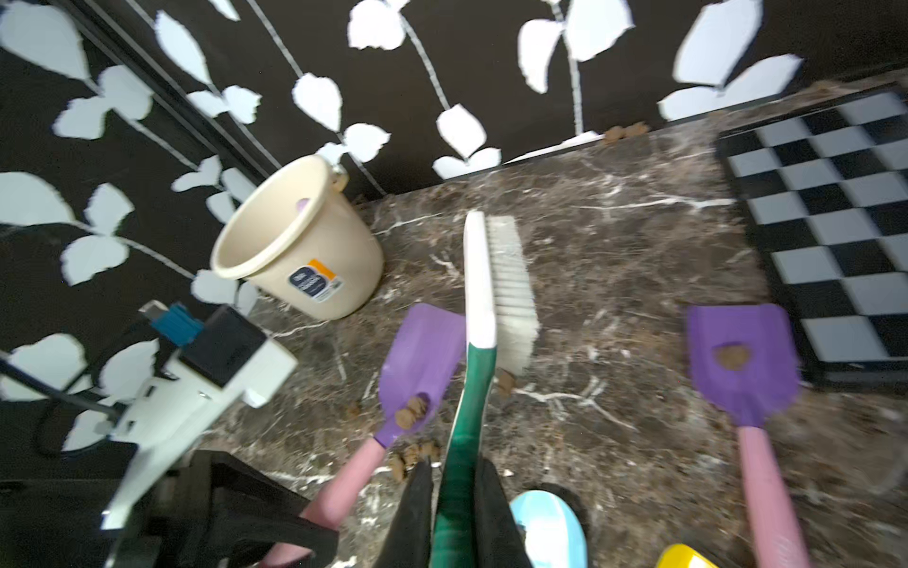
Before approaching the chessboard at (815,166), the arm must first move 35 centimetres right and 5 centimetres up.
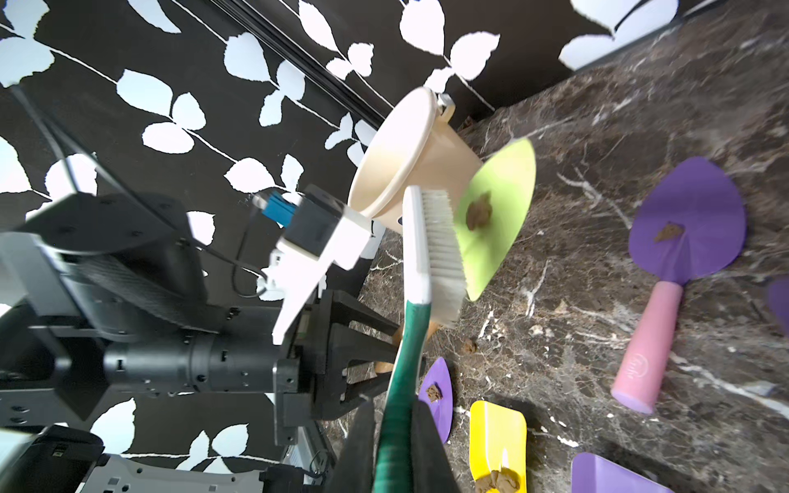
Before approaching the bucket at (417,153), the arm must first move 3 centimetres right and 4 centimetres up.
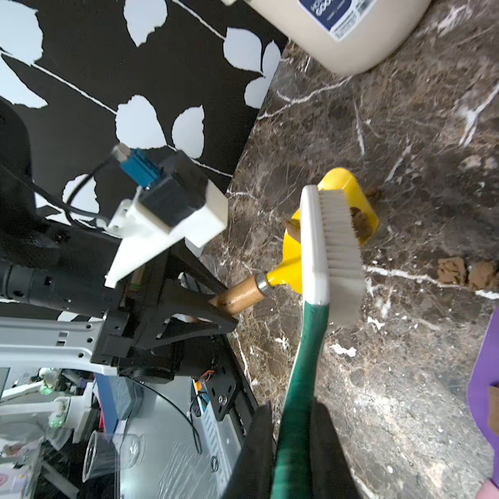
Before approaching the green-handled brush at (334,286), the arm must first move 2 centimetres right and 3 centimetres up.
